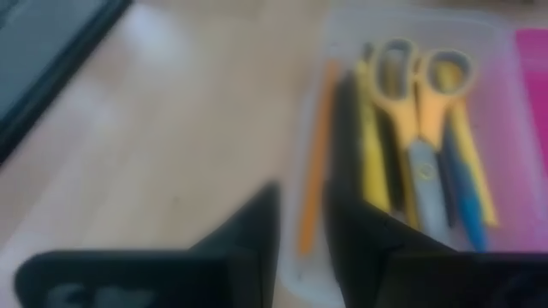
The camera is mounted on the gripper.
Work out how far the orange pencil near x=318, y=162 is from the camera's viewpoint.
I'd say 167 millimeters.
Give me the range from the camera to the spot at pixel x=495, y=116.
I'd estimate 172 millimeters.
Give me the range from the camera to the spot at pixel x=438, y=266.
It's 41 millimeters away.
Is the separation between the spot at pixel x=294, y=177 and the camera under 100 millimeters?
nope
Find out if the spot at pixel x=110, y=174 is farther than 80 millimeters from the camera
yep
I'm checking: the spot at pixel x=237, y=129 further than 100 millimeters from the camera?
yep
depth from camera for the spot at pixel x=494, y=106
Around 174 millimeters.
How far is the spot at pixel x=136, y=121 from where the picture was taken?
Close to 197 millimeters.
